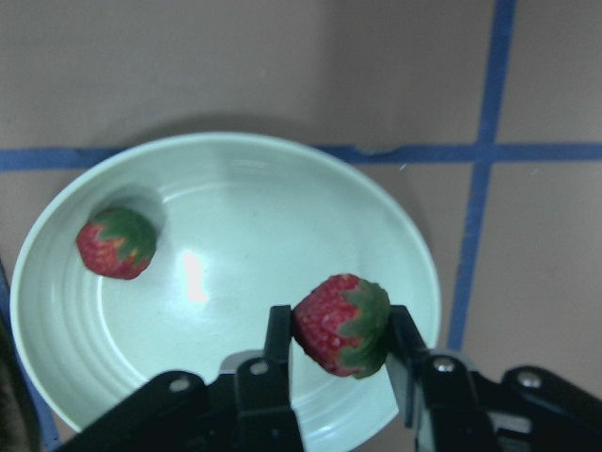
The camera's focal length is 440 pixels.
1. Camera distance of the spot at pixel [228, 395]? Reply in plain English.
10.7 cm.
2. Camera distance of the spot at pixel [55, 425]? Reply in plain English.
25.4 cm.
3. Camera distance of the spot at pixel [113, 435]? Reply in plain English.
8.7 cm.
